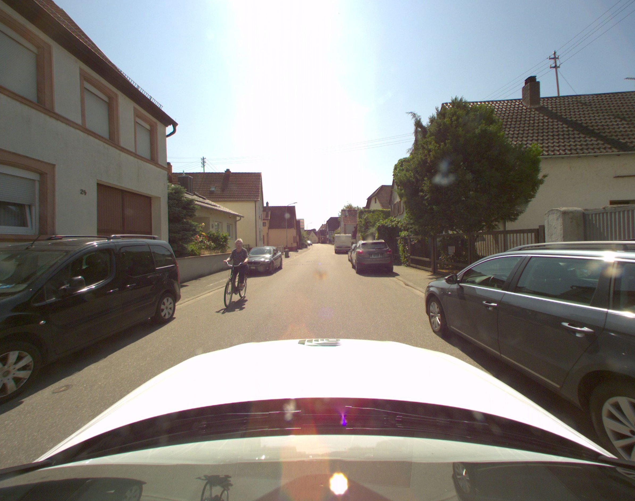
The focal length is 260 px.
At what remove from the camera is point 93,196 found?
680cm

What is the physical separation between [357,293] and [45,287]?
21.4ft

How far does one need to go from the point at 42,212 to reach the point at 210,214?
13.8 m

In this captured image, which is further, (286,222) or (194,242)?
(286,222)

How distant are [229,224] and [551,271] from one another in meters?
22.7

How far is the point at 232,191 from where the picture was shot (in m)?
30.4

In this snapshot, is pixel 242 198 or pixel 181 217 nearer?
pixel 181 217

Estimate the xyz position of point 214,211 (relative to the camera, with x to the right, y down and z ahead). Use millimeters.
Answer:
(-8051, -2980, 19923)

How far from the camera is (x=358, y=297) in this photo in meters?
7.29

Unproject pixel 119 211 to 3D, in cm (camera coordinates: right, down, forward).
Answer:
(-633, -124, 816)

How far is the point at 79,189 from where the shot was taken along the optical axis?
641cm

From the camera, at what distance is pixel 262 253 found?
17.1 m

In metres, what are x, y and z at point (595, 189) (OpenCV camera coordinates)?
(10.95, -2.40, 10.20)

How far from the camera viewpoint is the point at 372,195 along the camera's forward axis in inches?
1555

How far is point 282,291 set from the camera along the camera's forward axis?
8.58 m

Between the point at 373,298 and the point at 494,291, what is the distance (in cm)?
425

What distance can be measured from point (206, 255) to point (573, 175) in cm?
1653

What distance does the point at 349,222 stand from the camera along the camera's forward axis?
65887 millimetres

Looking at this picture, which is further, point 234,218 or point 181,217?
point 234,218

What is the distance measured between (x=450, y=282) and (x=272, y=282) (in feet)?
26.9

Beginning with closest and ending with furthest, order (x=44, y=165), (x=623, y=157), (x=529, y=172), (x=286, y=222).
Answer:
(x=44, y=165), (x=529, y=172), (x=623, y=157), (x=286, y=222)

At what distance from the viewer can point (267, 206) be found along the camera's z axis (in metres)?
51.6

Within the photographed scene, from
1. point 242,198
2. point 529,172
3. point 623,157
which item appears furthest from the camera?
point 242,198
